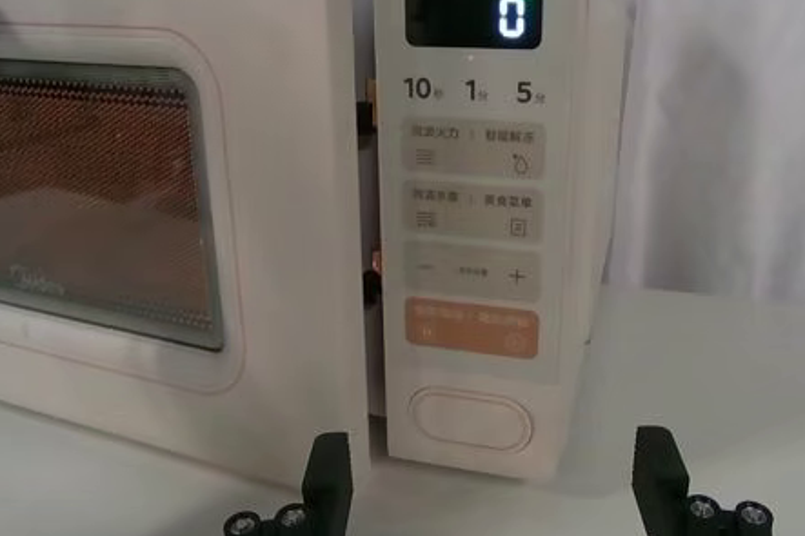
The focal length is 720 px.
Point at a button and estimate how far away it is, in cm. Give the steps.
Position in the image: (453, 416)
Edge pixels: (409, 408), (531, 428)
Span in the image = √((531 − 409)² + (428 − 408)²) = 124 px
True span ≈ 5.7 cm
Distance from the camera = focal length × true span ÷ span in the image = 720 × 5.7 ÷ 124 = 33.1 cm
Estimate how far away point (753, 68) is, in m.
0.582
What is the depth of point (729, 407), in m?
0.412
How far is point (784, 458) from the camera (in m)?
0.370
